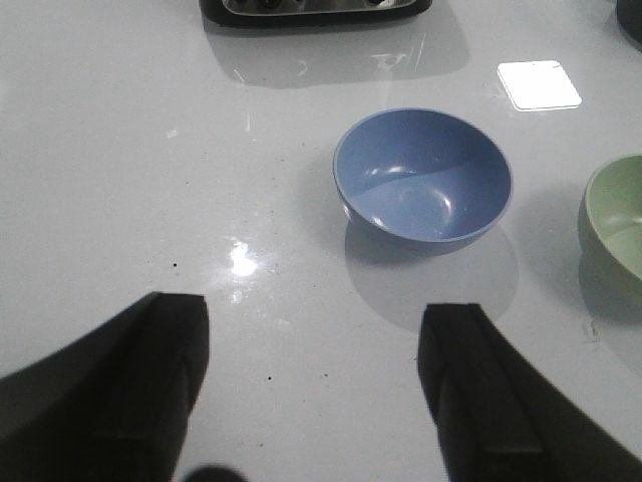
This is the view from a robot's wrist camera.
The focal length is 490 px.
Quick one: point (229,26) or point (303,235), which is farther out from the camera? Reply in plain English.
Of the two, point (303,235) and point (229,26), the farther is point (229,26).
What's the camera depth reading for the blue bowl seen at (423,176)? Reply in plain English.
The blue bowl seen at (423,176) has a depth from the camera of 432mm.
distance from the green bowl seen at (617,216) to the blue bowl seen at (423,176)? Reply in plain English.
The real-world distance between the green bowl seen at (617,216) and the blue bowl seen at (423,176) is approximately 159mm.
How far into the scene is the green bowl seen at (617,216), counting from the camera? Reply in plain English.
The green bowl seen at (617,216) has a depth from the camera of 407mm.
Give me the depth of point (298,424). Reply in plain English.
The distance from the camera to point (298,424) is 314mm.
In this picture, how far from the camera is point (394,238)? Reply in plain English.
Point (394,238) appears at a camera distance of 340mm.
